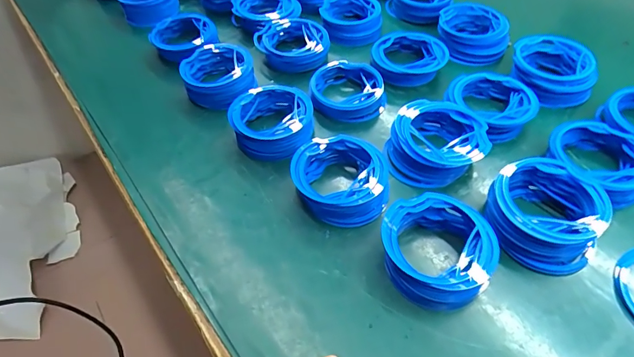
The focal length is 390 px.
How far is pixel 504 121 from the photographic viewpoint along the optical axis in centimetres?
47.4

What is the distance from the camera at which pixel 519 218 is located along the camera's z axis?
1.224ft

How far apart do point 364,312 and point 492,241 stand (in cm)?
13.3

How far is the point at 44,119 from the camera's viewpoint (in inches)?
52.59

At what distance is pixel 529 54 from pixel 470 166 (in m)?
0.221

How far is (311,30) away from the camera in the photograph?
611 millimetres

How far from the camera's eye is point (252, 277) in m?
0.377

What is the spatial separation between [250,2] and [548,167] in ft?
1.708

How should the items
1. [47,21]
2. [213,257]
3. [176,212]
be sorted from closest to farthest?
1. [213,257]
2. [176,212]
3. [47,21]

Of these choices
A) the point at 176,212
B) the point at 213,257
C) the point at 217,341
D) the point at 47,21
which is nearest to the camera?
the point at 217,341

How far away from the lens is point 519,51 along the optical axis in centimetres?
54.1

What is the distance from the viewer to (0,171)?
49.74 inches

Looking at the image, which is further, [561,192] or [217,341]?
[561,192]

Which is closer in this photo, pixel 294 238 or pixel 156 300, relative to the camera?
pixel 294 238

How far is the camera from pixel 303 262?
1.275ft

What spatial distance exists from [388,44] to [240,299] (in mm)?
414

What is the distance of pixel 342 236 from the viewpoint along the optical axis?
412mm

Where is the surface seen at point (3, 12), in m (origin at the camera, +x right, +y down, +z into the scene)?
(-0.836, -0.443, 1.020)

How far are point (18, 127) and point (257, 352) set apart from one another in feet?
4.868

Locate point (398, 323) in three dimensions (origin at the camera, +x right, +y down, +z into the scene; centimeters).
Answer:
(7.3, 12.9, 35.5)

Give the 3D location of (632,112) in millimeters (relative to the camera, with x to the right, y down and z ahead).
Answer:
(403, -84, 510)

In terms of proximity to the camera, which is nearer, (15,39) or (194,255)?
(194,255)

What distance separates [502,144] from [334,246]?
250mm
